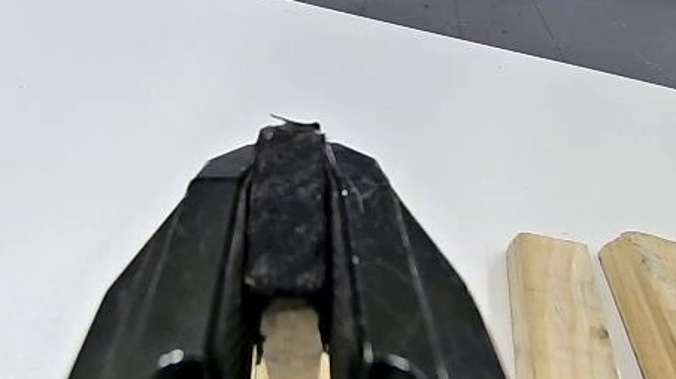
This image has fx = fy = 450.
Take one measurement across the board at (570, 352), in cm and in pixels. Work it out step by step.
Actual span ~ 4.1 cm
Opposite edges: (515, 365), (609, 344)
Span in the image = sqrt((609 - 515)**2 + (365 - 344)**2) = 96 px
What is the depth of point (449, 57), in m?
0.42
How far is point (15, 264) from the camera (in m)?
0.21
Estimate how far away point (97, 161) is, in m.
0.26
